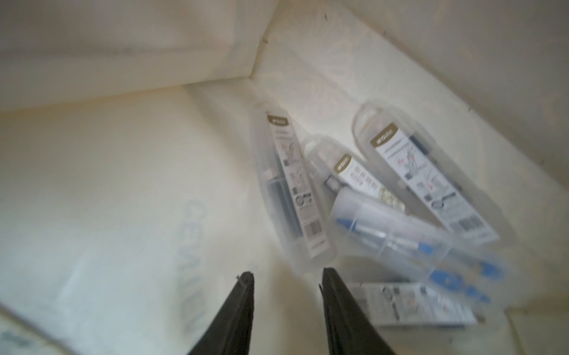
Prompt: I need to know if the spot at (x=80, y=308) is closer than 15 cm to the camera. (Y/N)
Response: Y.

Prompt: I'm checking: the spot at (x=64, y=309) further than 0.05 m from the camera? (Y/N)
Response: Y.

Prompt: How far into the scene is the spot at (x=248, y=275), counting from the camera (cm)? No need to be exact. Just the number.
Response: 10

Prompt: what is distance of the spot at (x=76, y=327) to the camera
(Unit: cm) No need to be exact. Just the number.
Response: 9

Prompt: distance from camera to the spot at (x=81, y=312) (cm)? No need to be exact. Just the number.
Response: 9

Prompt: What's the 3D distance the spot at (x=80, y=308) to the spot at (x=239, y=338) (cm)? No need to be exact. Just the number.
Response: 8

